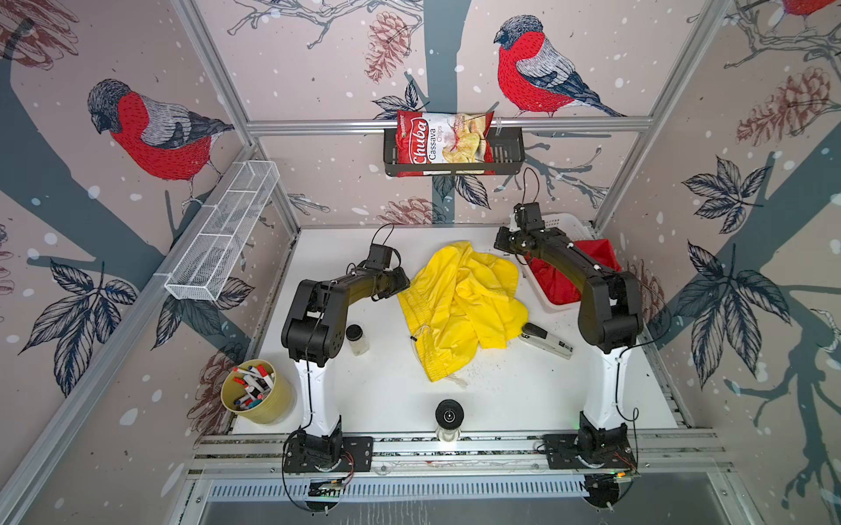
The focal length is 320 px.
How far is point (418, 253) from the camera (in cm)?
113.2
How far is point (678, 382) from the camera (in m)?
0.885
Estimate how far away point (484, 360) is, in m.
0.896
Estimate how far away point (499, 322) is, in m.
0.933
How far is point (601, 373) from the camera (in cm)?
60.5
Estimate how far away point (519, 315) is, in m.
0.956
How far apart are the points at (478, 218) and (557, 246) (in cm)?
59.4
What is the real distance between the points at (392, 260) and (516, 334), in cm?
48.2
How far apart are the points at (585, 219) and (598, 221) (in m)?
0.056
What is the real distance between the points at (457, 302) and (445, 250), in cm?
19.1
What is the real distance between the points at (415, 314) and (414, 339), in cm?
7.7
